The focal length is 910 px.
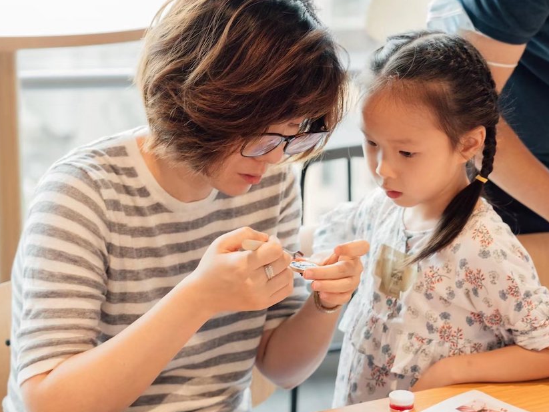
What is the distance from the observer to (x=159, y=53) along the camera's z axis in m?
1.23

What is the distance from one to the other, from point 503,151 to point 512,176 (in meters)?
0.05

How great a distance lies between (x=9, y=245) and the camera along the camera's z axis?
215 centimetres

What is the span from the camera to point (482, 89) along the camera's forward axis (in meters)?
1.47

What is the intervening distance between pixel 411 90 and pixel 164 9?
0.42m

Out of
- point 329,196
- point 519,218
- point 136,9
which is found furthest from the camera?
point 329,196

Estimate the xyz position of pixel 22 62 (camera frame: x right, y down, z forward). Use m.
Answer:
(-0.88, -0.50, 3.18)

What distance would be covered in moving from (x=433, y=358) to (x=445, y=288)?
12 cm

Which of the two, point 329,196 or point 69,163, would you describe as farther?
point 329,196

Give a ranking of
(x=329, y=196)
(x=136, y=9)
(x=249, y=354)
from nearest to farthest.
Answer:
(x=249, y=354) → (x=136, y=9) → (x=329, y=196)

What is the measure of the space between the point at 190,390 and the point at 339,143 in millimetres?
1112

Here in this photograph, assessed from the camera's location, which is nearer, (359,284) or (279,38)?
(279,38)

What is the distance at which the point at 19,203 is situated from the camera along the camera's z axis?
7.14 feet

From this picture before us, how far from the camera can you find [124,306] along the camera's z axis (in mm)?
1325

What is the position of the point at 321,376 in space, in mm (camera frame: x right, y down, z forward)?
(169, 607, 3255)

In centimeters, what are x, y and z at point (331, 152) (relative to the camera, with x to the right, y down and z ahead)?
(14, -14, 230)

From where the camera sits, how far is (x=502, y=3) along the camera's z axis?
1530 millimetres

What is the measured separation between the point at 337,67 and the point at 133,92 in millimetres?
2179

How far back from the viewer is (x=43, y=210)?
1241mm

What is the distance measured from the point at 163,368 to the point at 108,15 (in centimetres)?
105

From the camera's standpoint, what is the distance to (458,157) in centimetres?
149

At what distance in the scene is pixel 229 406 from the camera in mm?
1437
